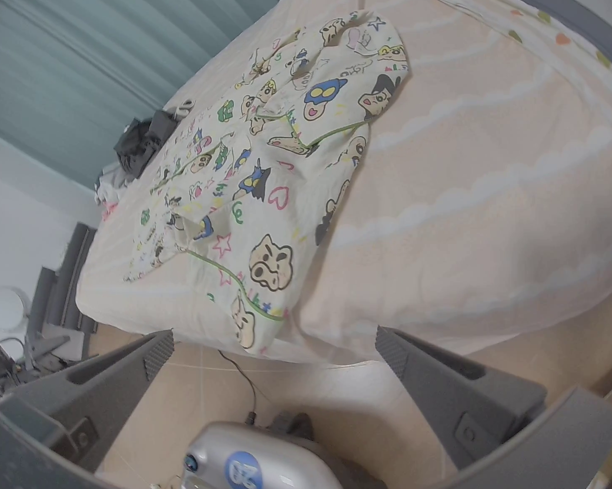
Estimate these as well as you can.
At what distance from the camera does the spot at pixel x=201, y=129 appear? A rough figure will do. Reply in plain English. 41 centimeters, roughly.
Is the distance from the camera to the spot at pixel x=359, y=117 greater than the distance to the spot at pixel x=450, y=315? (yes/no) yes
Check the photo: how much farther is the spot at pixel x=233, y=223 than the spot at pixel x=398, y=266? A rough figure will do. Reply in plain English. About 7 centimeters further away.
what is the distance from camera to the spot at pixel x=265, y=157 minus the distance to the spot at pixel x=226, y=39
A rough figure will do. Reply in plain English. Estimated -83 centimeters.
